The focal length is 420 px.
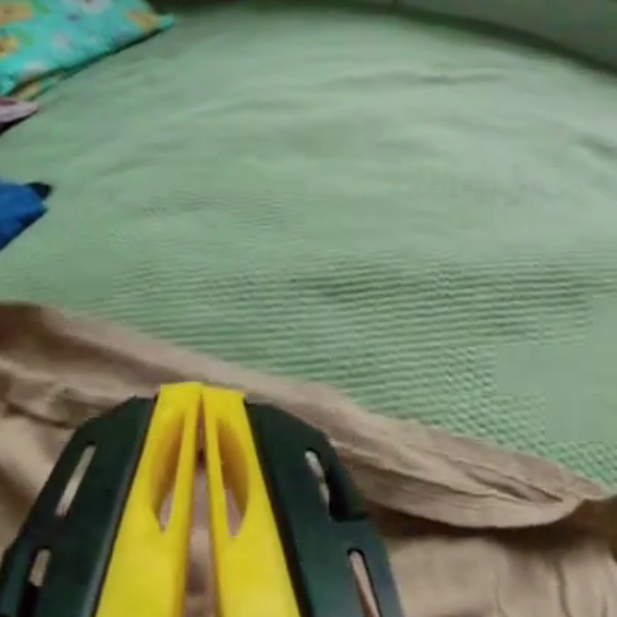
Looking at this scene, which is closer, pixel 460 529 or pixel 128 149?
pixel 460 529

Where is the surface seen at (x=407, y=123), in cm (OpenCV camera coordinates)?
(13.0, -23.2, 51.3)

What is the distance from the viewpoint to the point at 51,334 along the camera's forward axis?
0.856 ft

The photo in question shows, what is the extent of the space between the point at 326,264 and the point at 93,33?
96.5 centimetres

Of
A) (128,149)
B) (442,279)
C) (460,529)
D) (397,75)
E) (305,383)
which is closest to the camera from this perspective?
(460,529)

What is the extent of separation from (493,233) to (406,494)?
23.6 centimetres

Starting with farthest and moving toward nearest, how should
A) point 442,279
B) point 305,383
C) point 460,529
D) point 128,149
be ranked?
point 128,149, point 442,279, point 305,383, point 460,529

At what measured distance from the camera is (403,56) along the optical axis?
764mm

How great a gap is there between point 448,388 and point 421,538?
0.096 m

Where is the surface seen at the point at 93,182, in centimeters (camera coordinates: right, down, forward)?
(-23.0, -15.1, 42.3)

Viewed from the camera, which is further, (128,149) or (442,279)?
(128,149)

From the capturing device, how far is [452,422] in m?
0.239

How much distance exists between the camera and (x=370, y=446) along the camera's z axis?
22.8 cm

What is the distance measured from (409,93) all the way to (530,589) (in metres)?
0.631

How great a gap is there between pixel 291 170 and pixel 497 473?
324mm

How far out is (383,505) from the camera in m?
0.202

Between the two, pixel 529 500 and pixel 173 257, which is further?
pixel 173 257

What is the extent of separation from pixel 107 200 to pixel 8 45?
684mm

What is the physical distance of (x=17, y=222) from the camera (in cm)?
37.1

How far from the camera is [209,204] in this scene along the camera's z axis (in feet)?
1.228

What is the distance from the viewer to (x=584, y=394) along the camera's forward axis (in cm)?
25.1

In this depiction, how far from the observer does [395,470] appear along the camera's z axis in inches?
8.47

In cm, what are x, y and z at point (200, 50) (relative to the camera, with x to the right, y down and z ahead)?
(-19.9, -56.4, 81.1)
